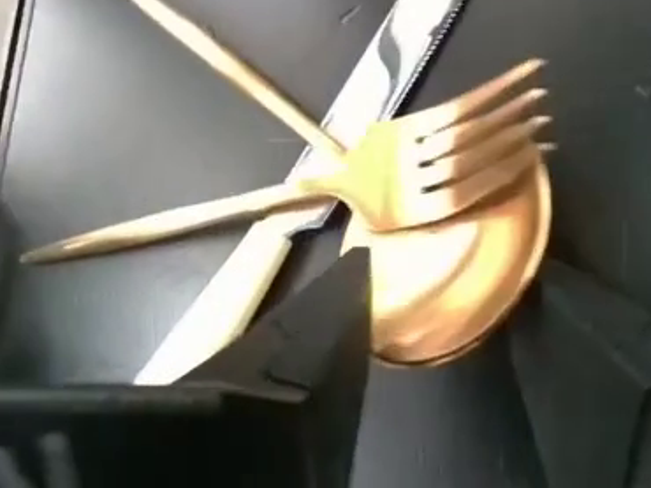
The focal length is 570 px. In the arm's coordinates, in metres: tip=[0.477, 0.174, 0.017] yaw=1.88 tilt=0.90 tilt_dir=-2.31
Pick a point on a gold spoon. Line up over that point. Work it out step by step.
Gold spoon: at (472, 263)
Spot straight below the gripper: (444, 270)
Gap right in the picture ≈ 0.012 m
Gap up in the picture ≈ -0.004 m
Picture right, in the arm's axes = (cos(yaw), sin(yaw)) = (cos(1.88), sin(1.88)) = (-0.304, 0.953)
Picture up, in the arm's axes = (-sin(yaw), cos(yaw)) = (-0.953, -0.304)
Move = gap right × picture right + gap up × picture up = 0.012 × (-0.304, 0.953) + (-0.004) × (-0.953, -0.304) = (0.000, 0.013) m
Target = tip + move = (0.477, 0.174) + (0.000, 0.013) = (0.477, 0.187) m
Length of the move = √(0.000² + 0.013²) = 0.013 m
Lined up already (within 0.02 m)? 0.013 < 0.02, so yes
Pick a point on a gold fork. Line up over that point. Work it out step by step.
Gold fork: at (454, 147)
Spot straight below the gripper: (444, 270)
Gap right in the picture ≈ 0.011 m
Gap up in the picture ≈ 0.017 m
Picture right, in the arm's axes = (cos(yaw), sin(yaw)) = (cos(1.88), sin(1.88)) = (-0.304, 0.953)
Picture up, in the arm's axes = (-sin(yaw), cos(yaw)) = (-0.953, -0.304)
Move = gap right × picture right + gap up × picture up = 0.011 × (-0.304, 0.953) + 0.017 × (-0.953, -0.304) = (-0.020, 0.005) m
Target = tip + move = (0.477, 0.174) + (-0.020, 0.005) = (0.457, 0.179) m
Length of the move = √((-0.020)² + 0.005²) = 0.021 m
Lined up already (within 0.02 m)? 0.021 ≥ 0.02, so no
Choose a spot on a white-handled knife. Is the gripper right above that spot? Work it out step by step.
White-handled knife: at (416, 4)
Spot straight below the gripper: (444, 270)
Gap right in the picture ≈ -0.006 m
Gap up in the picture ≈ 0.065 m
Picture right, in the arm's axes = (cos(yaw), sin(yaw)) = (cos(1.88), sin(1.88)) = (-0.304, 0.953)
Picture up, in the arm's axes = (-sin(yaw), cos(yaw)) = (-0.953, -0.304)
Move = gap right × picture right + gap up × picture up = -0.006 × (-0.304, 0.953) + 0.065 × (-0.953, -0.304) = (-0.060, -0.025) m
Target = tip + move = (0.477, 0.174) + (-0.060, -0.025) = (0.417, 0.149) m
Length of the move = √((-0.060)² + (-0.025)²) = 0.065 m
Lined up (within 0.02 m)? 0.065 ≥ 0.02, so no
